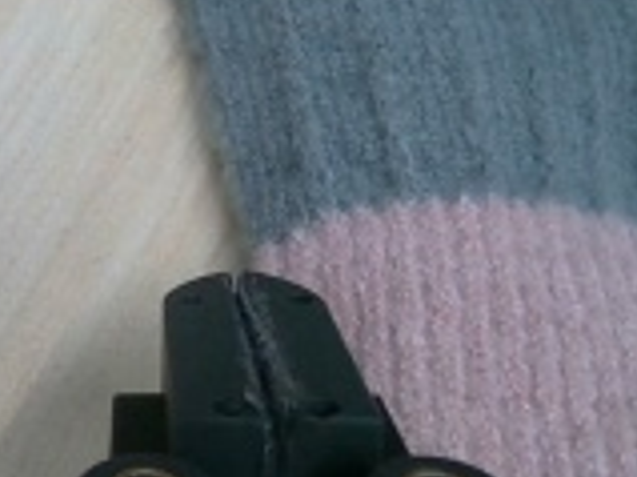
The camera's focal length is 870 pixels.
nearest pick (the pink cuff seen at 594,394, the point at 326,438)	The point at 326,438.
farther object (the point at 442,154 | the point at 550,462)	The point at 442,154.
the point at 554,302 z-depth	134 millimeters.
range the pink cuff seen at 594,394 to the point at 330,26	68 millimeters.
